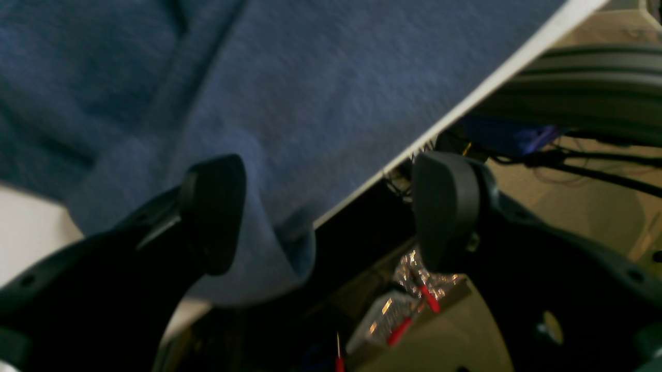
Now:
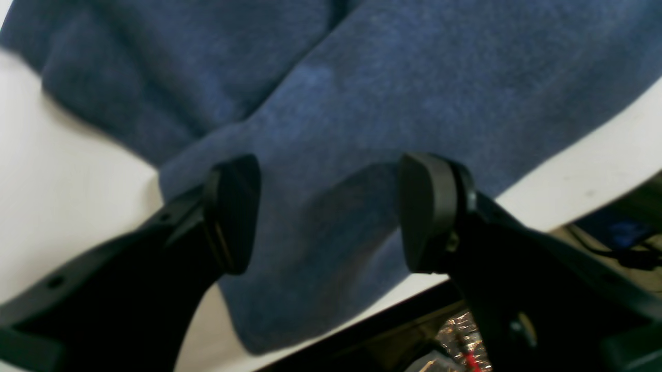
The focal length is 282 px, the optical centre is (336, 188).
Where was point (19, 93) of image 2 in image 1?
out of view
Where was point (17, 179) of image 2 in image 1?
out of view
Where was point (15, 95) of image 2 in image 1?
out of view
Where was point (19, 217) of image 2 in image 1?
out of view
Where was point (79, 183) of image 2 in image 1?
out of view
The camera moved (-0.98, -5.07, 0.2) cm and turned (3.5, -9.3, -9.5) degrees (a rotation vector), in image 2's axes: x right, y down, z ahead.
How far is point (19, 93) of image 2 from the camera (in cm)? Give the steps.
Match in image 1: out of view, so can't triangulate
Depth by eye ≈ 16.2 cm
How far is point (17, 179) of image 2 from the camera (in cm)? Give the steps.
Match in image 1: out of view, so can't triangulate
Depth by eye ≈ 18.0 cm
